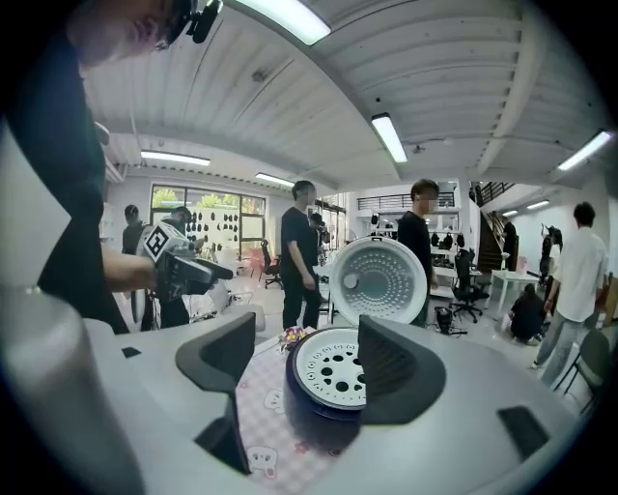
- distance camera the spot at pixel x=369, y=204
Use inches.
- 163.5 inches
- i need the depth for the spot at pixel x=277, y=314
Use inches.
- 87.3 inches
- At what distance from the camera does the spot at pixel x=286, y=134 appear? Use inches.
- 81.3 inches
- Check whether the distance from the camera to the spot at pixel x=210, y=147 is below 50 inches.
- No
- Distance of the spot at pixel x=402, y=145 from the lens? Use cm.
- 156.6 centimetres
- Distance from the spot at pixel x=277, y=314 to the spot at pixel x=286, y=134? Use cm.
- 298.3 centimetres
